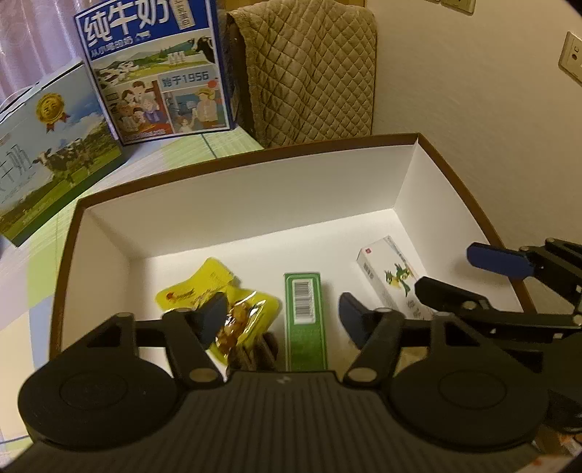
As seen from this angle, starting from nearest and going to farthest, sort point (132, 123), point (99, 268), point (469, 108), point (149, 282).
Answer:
point (99, 268)
point (149, 282)
point (132, 123)
point (469, 108)

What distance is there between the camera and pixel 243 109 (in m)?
0.523

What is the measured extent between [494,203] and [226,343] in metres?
0.692

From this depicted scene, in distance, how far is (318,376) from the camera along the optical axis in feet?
0.199

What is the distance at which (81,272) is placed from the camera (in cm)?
18.5

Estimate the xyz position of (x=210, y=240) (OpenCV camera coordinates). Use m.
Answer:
(-0.082, 0.009, 0.295)

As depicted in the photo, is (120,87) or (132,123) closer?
(120,87)

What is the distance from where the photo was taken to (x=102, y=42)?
26.0cm

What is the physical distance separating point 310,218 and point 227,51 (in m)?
0.304

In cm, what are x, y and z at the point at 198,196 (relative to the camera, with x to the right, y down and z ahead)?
(-7.8, -3.3, 23.8)

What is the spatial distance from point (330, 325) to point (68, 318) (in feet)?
0.767

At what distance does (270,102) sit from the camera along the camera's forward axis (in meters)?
0.528

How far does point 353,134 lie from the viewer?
2.473ft

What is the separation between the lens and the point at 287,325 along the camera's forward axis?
19.6 centimetres

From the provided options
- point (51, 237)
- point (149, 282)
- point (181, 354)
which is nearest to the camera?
point (181, 354)

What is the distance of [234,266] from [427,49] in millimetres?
652

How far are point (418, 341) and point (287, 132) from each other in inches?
22.73

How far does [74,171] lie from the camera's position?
334mm

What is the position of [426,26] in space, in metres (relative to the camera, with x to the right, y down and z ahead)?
(0.335, -0.486, 0.437)

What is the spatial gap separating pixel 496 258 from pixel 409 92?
0.634 meters

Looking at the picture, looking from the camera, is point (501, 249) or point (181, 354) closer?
point (181, 354)

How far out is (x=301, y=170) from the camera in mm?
243

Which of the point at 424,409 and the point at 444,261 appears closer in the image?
the point at 424,409
